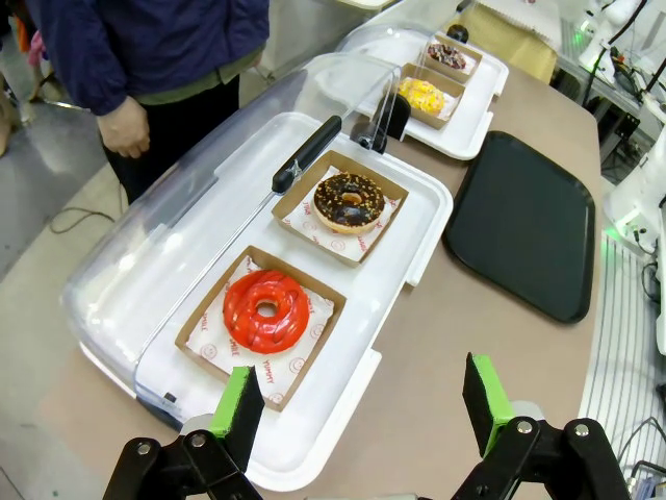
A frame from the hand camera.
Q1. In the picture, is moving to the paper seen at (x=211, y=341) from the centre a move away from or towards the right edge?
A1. away from

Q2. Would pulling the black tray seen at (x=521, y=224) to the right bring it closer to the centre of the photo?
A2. no

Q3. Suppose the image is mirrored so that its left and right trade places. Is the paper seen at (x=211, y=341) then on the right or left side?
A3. right

